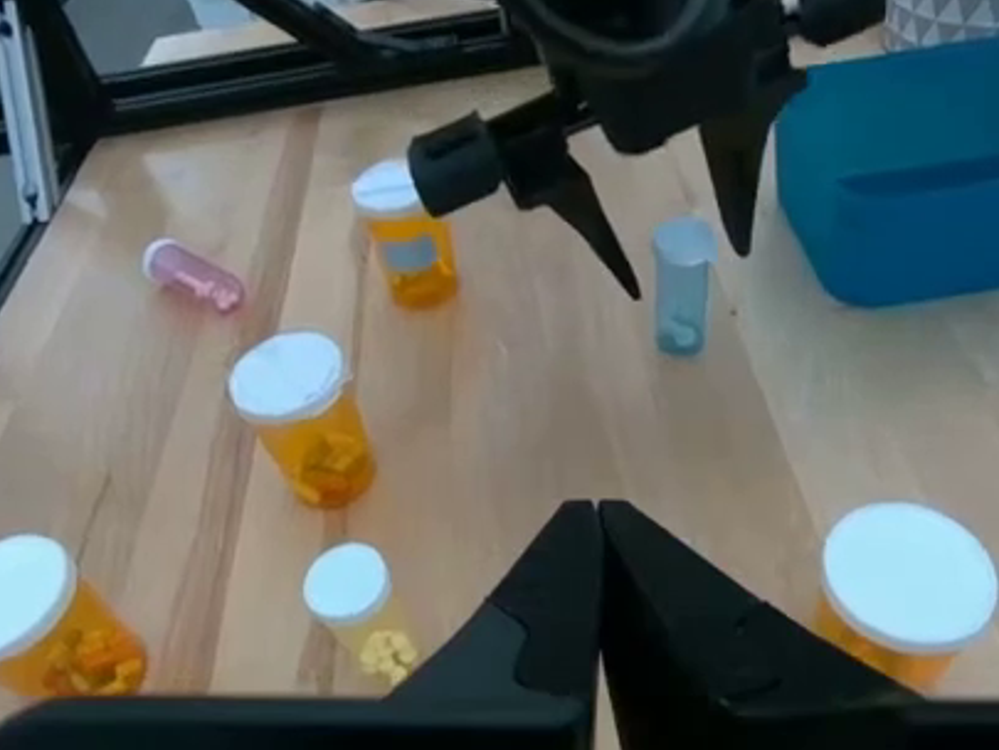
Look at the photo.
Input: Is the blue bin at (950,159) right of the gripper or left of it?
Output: Right
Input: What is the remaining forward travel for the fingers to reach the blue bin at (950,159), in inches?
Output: 14.6 in
